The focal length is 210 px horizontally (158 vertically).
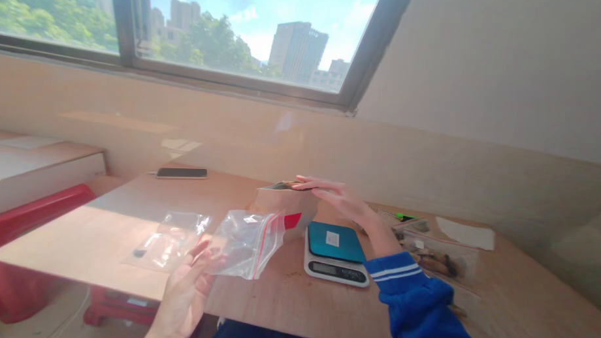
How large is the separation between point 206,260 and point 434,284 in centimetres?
28.0

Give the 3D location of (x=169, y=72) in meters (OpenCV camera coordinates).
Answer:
(-0.409, -0.404, 0.584)

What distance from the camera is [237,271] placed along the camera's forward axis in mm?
273

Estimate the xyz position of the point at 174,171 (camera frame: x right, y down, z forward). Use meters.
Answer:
(-0.445, 0.012, 0.686)

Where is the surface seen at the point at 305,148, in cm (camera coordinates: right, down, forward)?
(1.7, -11.7, 89.7)

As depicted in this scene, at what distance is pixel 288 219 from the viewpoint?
43.4 cm

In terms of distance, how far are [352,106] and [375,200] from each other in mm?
462

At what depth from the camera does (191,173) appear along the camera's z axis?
70.6cm

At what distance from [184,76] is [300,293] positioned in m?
0.801

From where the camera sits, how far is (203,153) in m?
0.868

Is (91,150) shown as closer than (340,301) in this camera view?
No

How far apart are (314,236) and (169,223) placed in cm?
34.7

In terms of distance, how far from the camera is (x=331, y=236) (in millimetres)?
545

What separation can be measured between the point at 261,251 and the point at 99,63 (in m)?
0.876

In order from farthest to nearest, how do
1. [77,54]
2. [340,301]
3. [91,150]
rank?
[91,150]
[77,54]
[340,301]

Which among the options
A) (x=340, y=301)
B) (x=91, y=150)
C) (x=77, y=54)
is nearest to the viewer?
(x=340, y=301)

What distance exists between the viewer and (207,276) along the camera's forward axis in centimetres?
29.4

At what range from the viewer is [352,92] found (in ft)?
2.046

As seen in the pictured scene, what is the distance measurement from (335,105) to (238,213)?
50.1 cm

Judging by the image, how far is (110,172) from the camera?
32.06 inches

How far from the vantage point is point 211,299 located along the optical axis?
0.354 metres
